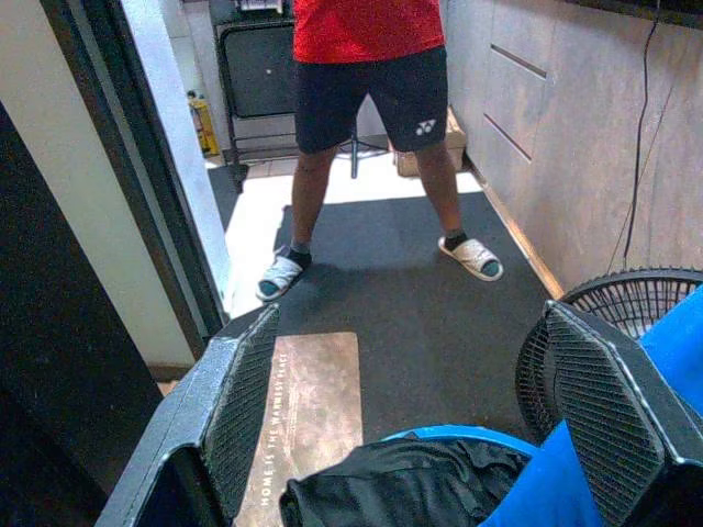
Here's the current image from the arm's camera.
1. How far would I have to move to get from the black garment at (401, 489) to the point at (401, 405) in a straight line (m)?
0.688 metres
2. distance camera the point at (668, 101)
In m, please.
0.774 metres
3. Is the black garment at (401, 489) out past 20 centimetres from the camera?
yes
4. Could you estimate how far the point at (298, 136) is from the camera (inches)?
46.7 inches
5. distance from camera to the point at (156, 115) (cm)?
88.5 centimetres
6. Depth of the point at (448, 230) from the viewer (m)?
1.386 metres
